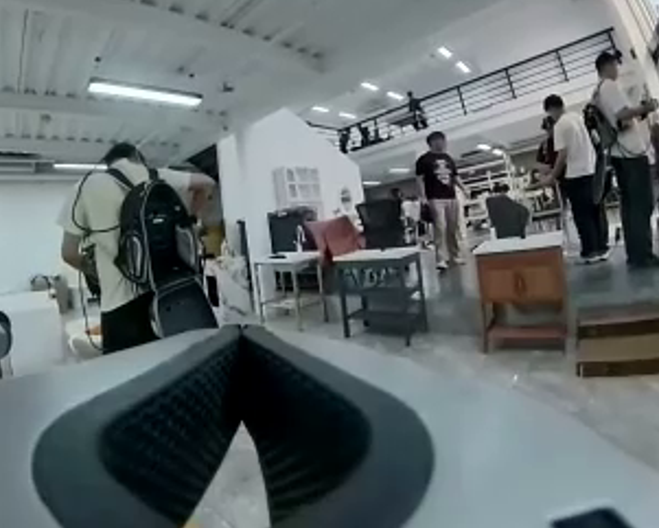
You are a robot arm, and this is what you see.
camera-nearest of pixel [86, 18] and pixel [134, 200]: Pixel [134, 200].
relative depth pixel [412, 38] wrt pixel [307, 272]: -3.8 feet.
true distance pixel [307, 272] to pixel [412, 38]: 7.0 feet.
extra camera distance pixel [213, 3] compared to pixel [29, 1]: 2.1 feet.
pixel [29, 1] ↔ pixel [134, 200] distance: 4.2 feet.
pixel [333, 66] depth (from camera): 7.7 feet.
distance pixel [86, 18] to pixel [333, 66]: 6.1 feet.
